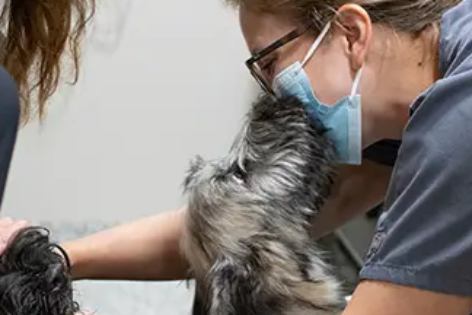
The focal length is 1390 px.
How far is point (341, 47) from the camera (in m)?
1.359
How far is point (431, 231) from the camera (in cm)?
118.1
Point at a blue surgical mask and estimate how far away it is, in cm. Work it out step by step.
Pixel: (327, 114)
Edge pixels: (296, 63), (360, 162)
Size in the image = sqrt((360 - 296)**2 + (162 - 63)**2) = 118 px
Real size ~ 11.8 cm
Depth = focal length * real size / size in the image = 1390 * 11.8 / 118 = 139.0 cm
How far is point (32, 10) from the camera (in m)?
1.330
